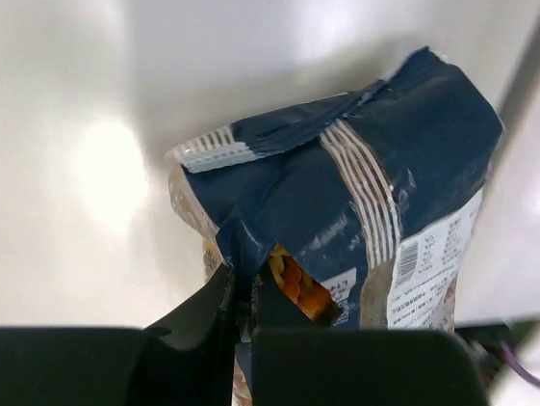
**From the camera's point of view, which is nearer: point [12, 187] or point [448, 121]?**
point [448, 121]

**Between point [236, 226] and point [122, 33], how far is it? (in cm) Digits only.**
8.8

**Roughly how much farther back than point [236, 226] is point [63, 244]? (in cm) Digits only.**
6.3

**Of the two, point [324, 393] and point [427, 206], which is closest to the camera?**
point [324, 393]

